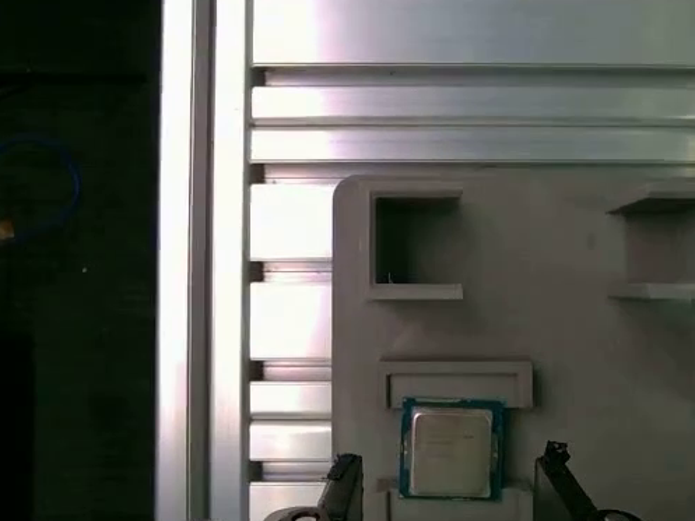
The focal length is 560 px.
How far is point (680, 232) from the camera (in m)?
0.211
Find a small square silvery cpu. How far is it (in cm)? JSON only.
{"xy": [450, 449], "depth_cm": 20.1}
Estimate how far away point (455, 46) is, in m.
0.228
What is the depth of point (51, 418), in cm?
106.4
